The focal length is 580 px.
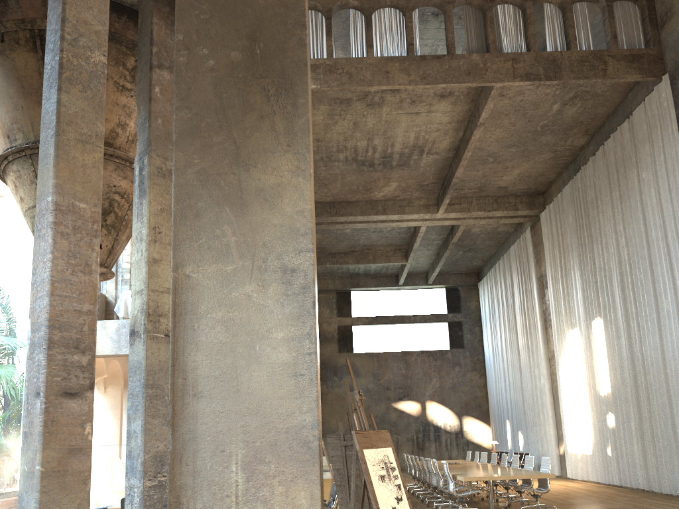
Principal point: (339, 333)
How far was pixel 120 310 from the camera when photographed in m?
12.5

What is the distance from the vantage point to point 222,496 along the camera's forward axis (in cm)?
414

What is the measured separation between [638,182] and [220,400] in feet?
40.9

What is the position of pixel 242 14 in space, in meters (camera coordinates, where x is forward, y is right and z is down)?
(4.85, -0.81, -2.66)

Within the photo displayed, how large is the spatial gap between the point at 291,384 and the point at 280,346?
290 millimetres

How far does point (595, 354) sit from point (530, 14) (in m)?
8.57

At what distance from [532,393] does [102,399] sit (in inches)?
570

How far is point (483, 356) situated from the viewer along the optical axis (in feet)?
92.6

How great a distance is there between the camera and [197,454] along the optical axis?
4.20 meters

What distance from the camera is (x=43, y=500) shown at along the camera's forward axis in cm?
342

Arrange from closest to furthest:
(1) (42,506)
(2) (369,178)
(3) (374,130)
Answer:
(1) (42,506) < (3) (374,130) < (2) (369,178)

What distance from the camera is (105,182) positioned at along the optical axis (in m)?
6.92

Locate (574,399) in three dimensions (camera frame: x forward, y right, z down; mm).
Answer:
(17308, 6982, 1963)

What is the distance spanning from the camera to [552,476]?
10.1 m

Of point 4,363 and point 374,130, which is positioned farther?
point 4,363

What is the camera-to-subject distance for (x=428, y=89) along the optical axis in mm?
13429

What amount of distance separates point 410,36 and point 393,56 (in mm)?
609

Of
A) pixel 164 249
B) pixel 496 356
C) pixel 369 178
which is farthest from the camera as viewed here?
pixel 496 356

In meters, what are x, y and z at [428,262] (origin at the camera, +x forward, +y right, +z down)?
(26.69, 4.05, -3.26)

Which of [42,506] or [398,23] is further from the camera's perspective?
[398,23]

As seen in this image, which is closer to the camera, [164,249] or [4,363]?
[164,249]

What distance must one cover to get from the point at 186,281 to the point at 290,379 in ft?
3.59

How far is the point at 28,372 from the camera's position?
370cm
